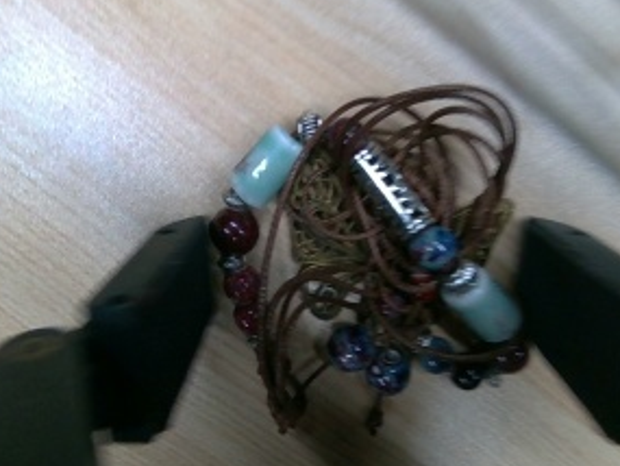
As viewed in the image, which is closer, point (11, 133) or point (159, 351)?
point (159, 351)

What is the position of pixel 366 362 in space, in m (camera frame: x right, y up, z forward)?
(0.012, -0.027, 0.097)

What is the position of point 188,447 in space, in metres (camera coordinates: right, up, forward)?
(-0.029, -0.051, 0.113)

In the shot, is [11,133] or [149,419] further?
[11,133]

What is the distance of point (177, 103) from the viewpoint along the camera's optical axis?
96 millimetres

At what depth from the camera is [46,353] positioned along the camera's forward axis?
0.062 metres

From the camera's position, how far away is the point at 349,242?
0.095m

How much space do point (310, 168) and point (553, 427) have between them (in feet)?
0.275

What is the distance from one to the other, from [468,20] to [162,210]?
0.240 feet

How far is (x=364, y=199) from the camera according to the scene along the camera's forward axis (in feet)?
0.298

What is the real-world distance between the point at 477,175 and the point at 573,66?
0.093 ft

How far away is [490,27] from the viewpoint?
0.092 m

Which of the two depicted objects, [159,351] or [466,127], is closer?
[159,351]

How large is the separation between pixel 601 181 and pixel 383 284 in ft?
0.169

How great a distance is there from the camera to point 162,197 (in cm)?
10.1

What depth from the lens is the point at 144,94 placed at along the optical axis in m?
0.096

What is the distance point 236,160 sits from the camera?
9.9cm

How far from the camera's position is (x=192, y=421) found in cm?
11.2

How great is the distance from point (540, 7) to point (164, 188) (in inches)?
3.30

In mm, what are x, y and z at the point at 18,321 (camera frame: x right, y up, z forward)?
(-65, -20, 108)

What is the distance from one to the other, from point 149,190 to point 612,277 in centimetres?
8.6
